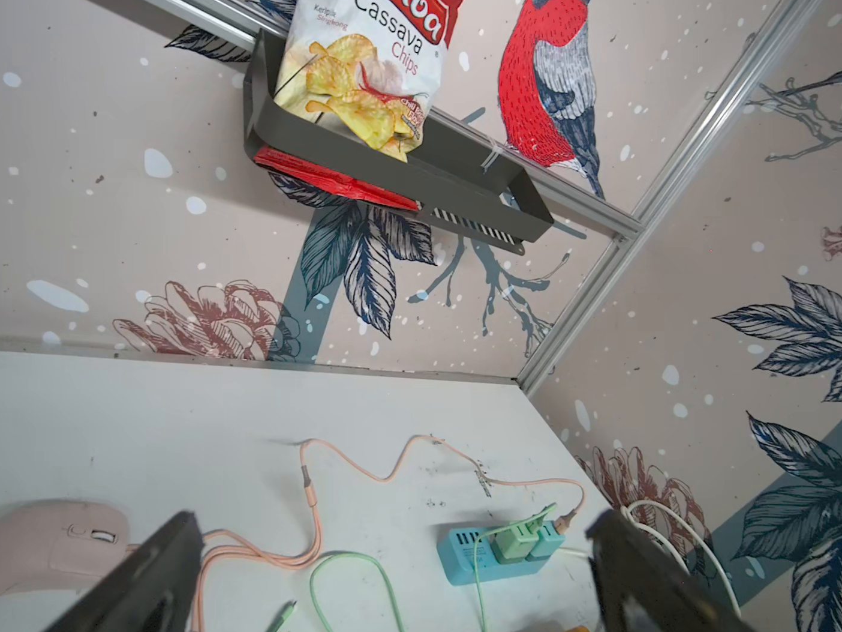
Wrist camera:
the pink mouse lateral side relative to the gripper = left
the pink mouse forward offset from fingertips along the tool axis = 14 centimeters
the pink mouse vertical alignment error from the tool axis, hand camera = down: 22 centimeters
